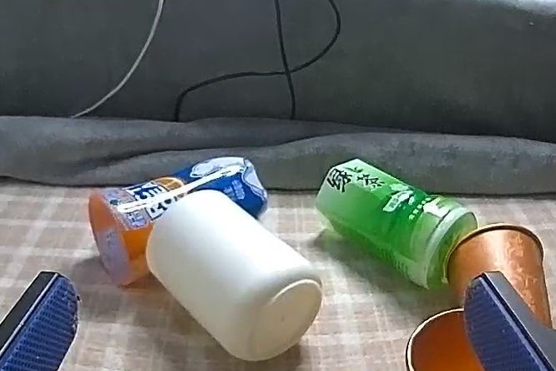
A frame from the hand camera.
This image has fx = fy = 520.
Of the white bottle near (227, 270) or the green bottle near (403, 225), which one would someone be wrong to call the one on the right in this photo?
the white bottle
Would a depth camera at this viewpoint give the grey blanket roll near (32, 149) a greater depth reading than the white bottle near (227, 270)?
yes
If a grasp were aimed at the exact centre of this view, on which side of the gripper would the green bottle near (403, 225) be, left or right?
right
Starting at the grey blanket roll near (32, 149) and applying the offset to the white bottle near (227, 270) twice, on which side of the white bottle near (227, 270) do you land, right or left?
right
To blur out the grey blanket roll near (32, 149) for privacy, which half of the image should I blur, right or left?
left
